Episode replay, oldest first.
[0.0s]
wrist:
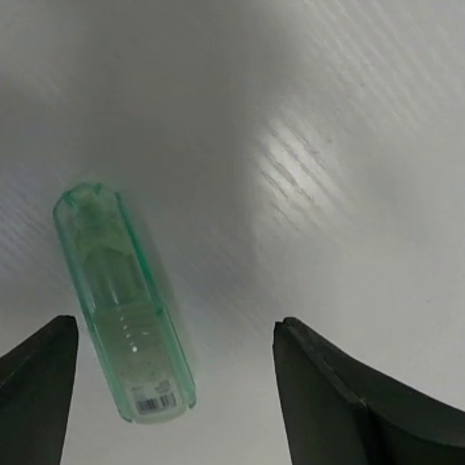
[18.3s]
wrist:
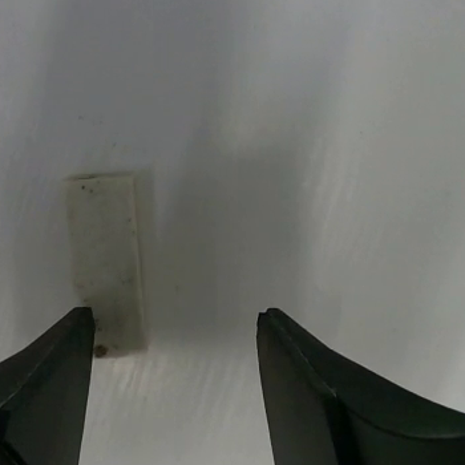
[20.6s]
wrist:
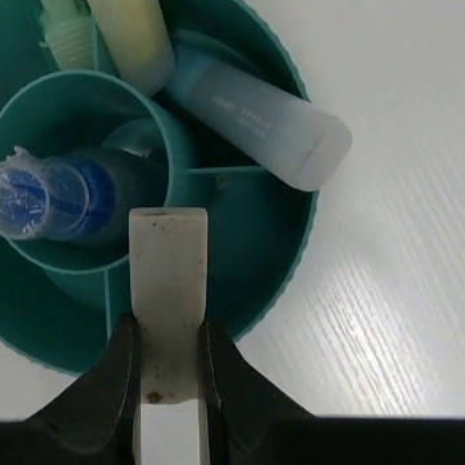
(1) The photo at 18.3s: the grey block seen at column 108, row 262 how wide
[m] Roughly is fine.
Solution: Measured across, the grey block seen at column 108, row 262 comes to 0.02 meters.
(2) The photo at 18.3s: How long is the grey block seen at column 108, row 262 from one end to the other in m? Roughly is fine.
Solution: The real-world length of the grey block seen at column 108, row 262 comes to approximately 0.05 meters.
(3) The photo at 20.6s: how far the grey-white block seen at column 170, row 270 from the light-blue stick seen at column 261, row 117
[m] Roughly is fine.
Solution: The vector from the grey-white block seen at column 170, row 270 to the light-blue stick seen at column 261, row 117 has a length of 0.06 meters.
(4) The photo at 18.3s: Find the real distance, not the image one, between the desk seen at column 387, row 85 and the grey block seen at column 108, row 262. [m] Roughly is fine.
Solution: The real-world distance between the desk seen at column 387, row 85 and the grey block seen at column 108, row 262 is approximately 0.10 meters.
